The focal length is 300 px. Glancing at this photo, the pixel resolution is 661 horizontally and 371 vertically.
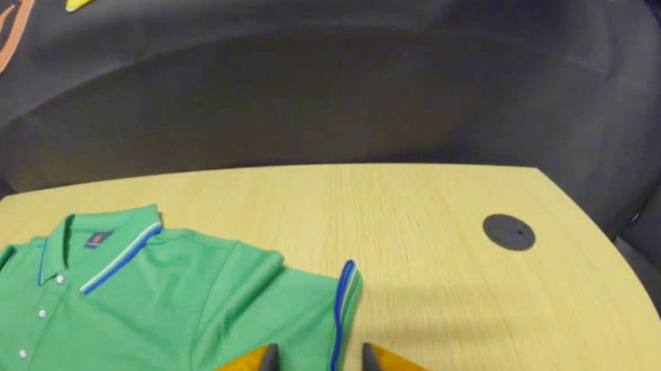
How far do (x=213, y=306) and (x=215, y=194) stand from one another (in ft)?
0.555

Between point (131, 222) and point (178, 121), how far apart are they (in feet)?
0.502

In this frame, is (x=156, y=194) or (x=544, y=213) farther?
(x=156, y=194)

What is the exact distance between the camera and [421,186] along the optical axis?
30.6 cm

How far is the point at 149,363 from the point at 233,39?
1.096ft

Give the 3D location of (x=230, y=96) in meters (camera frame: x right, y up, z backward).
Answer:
(-0.111, 0.119, -0.302)

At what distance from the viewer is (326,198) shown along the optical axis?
29.0 cm

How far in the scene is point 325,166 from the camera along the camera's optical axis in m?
0.355

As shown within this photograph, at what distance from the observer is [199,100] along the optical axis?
0.302 metres

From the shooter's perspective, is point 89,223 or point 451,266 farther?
point 89,223

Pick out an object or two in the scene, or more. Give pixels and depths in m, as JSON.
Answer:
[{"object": "blue-edged cuff", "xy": [336, 360], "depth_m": 0.133}, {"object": "shirt", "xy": [119, 315], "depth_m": 0.149}, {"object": "table", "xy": [442, 306], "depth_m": 0.167}]

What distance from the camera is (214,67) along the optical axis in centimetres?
27.8

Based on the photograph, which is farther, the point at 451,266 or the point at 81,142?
the point at 81,142

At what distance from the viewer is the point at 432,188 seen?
30.3 cm

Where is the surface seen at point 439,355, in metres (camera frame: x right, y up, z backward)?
(0.067, -0.111, -0.133)

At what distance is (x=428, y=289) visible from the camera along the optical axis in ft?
0.595

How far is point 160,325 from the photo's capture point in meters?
0.146

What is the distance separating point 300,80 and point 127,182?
0.981 feet
